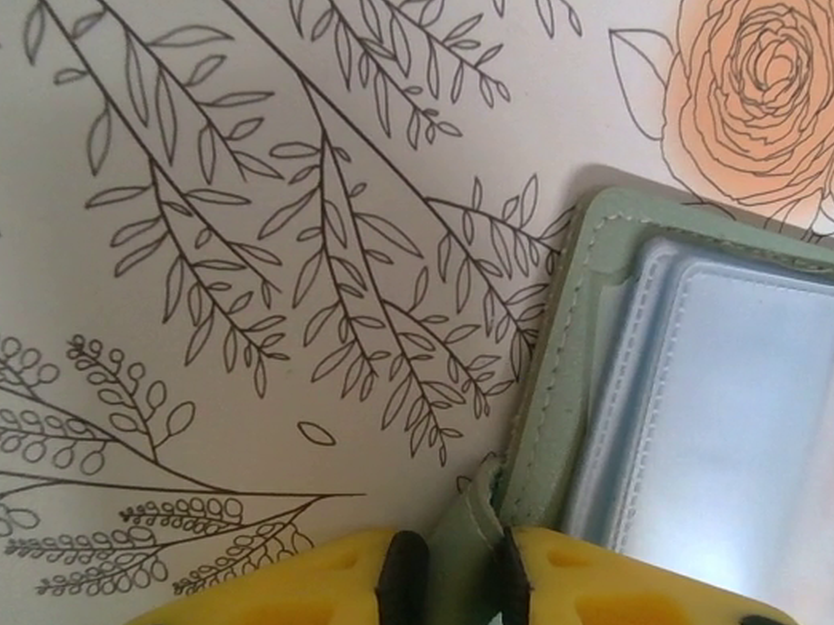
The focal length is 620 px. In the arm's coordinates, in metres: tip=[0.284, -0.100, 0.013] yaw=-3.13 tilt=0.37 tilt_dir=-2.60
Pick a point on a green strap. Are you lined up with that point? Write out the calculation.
Green strap: pixel (467, 573)
Spot straight below the gripper: (453, 554)
Error right in the image ≈ 0.000 m
Error up in the image ≈ 0.000 m
Image right, in the arm's axes = (cos(yaw), sin(yaw)) = (cos(-3.13), sin(-3.13)) = (-1.000, -0.012)
Image up, in the arm's axes = (-sin(yaw), cos(yaw)) = (0.012, -1.000)
Move = error right × image right + error up × image up = 0.000 × (-1.000, -0.012) + 0.000 × (0.012, -1.000) = (0.000, 0.000) m
Target = tip + move = (0.284, -0.100) + (0.000, 0.000) = (0.284, -0.100) m
Distance to move = √(0.000² + 0.000²) = 0.000 m
Lined up (within 0.02 m)? 0.000 < 0.02, so yes
